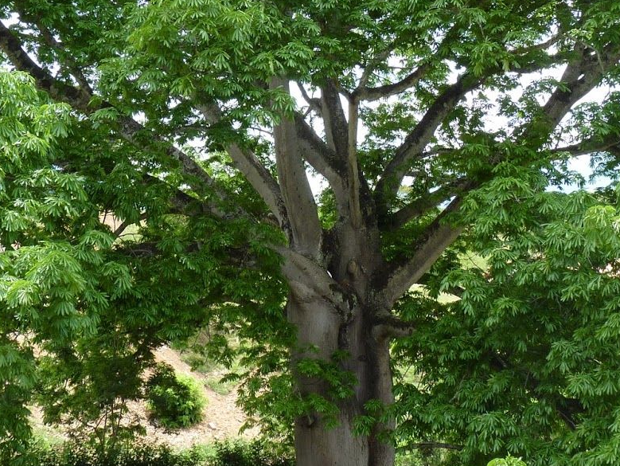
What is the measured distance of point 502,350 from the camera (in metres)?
8.40

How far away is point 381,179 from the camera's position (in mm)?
11151

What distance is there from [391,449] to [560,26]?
5.72 meters

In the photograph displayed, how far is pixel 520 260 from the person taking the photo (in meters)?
7.43

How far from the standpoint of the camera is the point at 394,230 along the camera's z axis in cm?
1111

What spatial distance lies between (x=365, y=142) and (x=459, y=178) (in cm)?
227

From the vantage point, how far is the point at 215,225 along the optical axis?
30.0 ft

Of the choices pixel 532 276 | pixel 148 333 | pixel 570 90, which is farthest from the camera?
pixel 148 333

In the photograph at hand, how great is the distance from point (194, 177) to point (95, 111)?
4.79ft

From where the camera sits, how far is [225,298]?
10.1 m

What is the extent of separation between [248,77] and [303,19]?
0.73 meters

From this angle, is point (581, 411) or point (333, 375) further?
point (333, 375)

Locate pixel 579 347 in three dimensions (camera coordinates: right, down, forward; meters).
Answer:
(2.24, 0.94, 7.20)

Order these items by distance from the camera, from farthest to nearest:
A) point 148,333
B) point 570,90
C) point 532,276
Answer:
1. point 148,333
2. point 570,90
3. point 532,276

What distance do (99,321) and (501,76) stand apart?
188 inches

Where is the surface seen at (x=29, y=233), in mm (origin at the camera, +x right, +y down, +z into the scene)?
(-2218, -8, 6809)

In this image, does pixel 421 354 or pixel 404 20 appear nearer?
pixel 404 20

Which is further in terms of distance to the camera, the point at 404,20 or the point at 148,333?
the point at 148,333

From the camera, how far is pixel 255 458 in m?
14.9

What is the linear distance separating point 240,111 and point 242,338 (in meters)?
4.45

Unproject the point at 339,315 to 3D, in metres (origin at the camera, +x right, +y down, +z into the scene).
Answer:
(0.37, 1.01, 10.81)

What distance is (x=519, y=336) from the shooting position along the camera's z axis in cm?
783

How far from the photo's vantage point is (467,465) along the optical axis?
813cm
